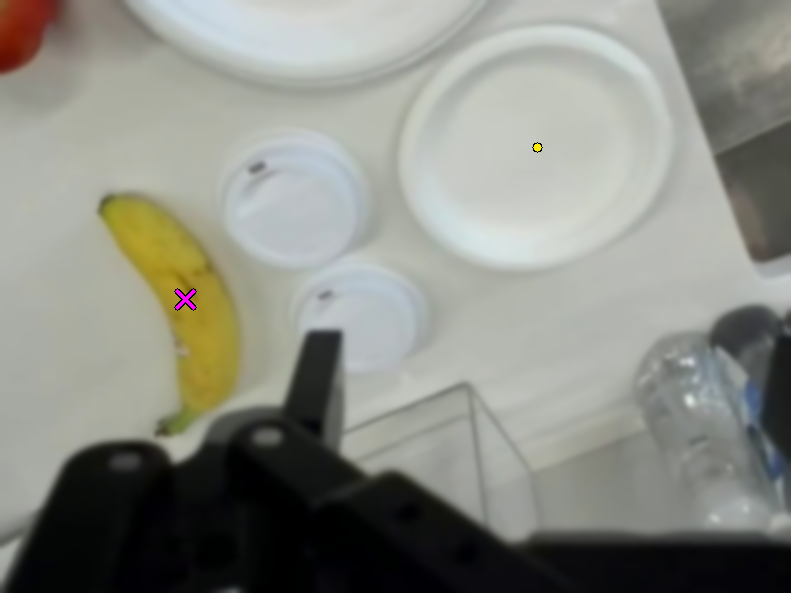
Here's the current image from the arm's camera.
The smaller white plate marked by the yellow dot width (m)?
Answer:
It measures about 0.149m.
